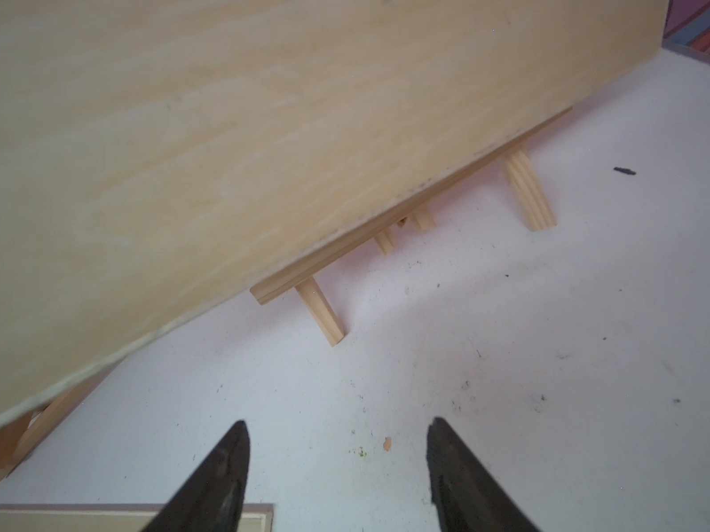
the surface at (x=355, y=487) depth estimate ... 20 centimeters.
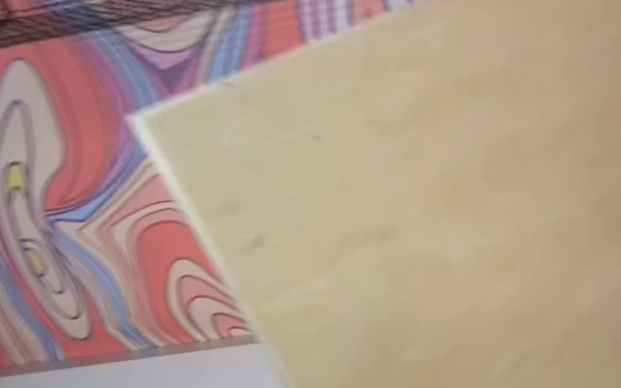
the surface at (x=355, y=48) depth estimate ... 25 centimeters.
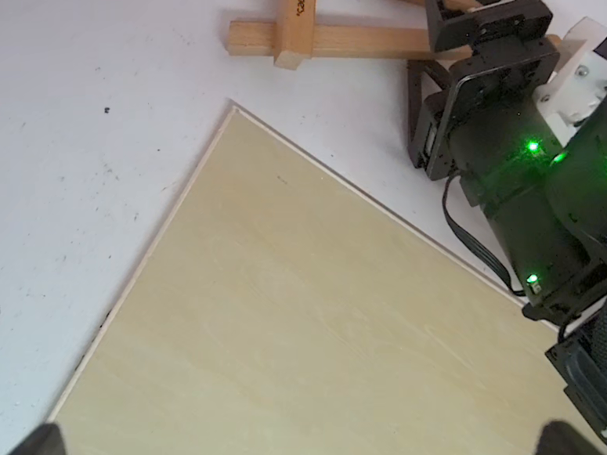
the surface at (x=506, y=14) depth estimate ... 29 centimeters.
